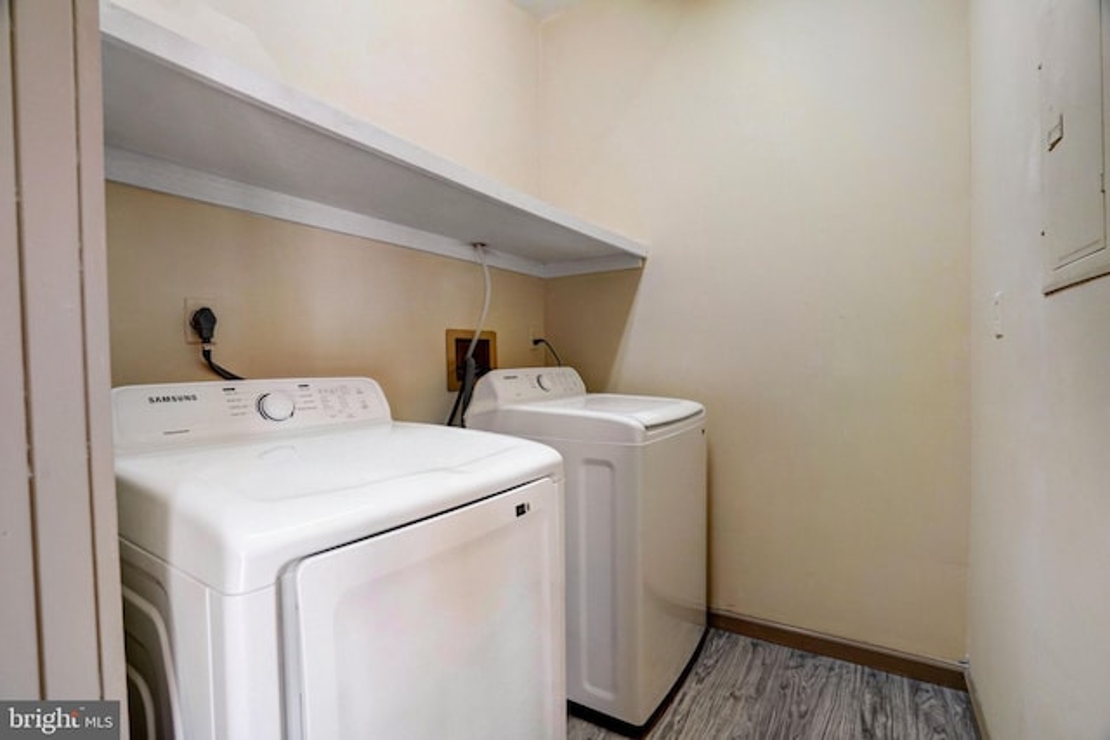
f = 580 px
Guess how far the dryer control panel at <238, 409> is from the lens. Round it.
~118 centimeters
